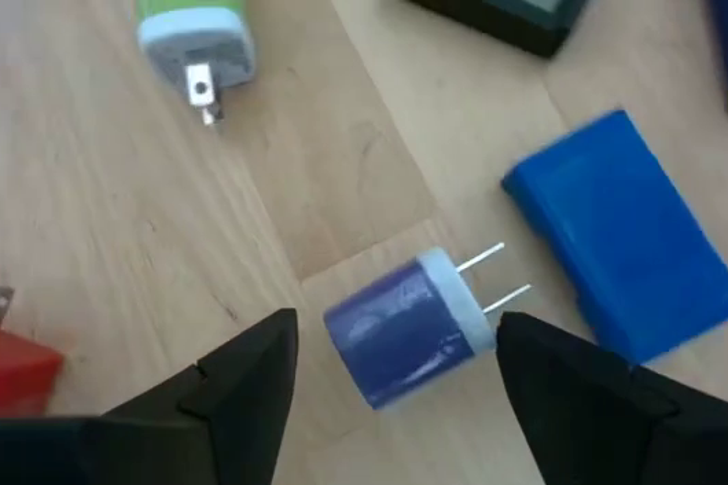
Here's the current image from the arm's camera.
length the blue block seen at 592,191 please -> 2.3 inches
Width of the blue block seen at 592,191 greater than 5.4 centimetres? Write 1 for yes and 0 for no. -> 0
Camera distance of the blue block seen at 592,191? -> 4.4 inches
